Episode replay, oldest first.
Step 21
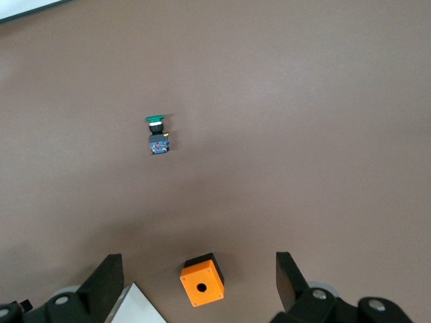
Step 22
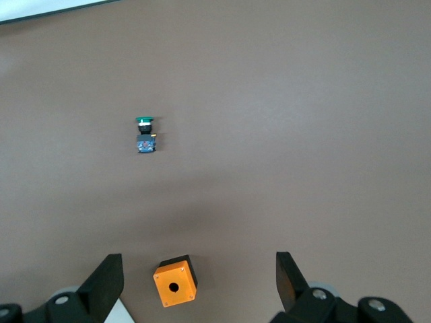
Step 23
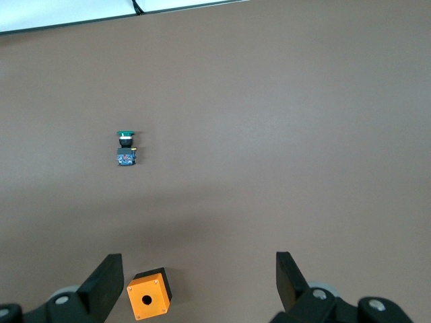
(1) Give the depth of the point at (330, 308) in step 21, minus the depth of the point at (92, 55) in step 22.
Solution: -0.496 meters
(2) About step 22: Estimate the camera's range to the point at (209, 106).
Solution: 0.589 meters
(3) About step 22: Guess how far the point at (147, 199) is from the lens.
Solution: 0.616 meters
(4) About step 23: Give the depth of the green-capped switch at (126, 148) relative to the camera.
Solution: 0.590 meters
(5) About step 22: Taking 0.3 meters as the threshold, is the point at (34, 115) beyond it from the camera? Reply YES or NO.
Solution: YES
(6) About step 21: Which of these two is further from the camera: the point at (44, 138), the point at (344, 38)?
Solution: The point at (44, 138)
